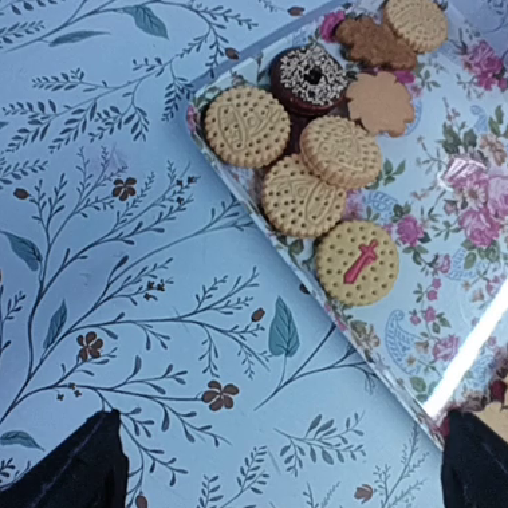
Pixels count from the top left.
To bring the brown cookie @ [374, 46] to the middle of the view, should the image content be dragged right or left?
Left
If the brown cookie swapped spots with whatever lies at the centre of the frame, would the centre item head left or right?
Right
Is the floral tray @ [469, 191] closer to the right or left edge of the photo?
Right
